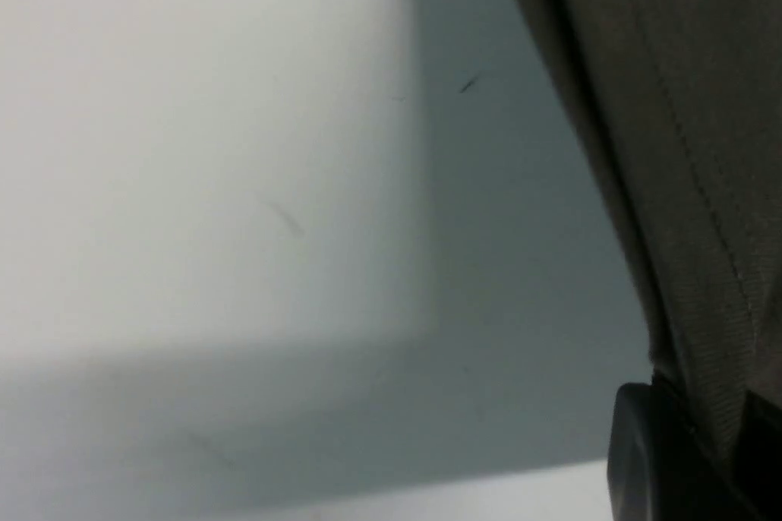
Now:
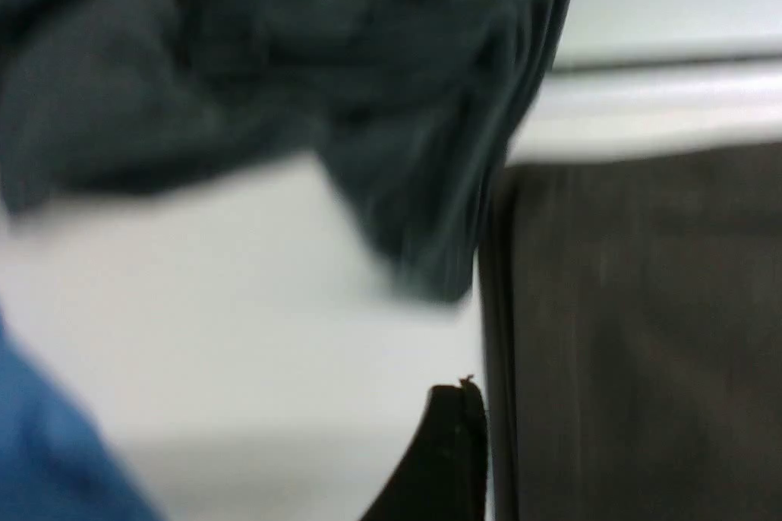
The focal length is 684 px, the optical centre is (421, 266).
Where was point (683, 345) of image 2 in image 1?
out of view
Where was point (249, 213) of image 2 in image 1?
out of view
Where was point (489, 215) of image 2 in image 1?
out of view
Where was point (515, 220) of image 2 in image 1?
out of view
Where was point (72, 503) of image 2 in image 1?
out of view
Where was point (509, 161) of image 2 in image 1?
out of view
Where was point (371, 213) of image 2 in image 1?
out of view
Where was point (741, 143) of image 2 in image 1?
out of view
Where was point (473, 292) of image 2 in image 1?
out of view
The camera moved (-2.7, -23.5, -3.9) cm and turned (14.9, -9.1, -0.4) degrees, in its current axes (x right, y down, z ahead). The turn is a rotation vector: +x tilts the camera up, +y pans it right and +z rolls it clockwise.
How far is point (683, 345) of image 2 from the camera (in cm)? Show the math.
Match in image 1: out of view, so can't triangulate
Depth: about 26.2 cm
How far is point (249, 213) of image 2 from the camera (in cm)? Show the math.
Match in image 1: out of view, so can't triangulate
Depth: about 27.3 cm
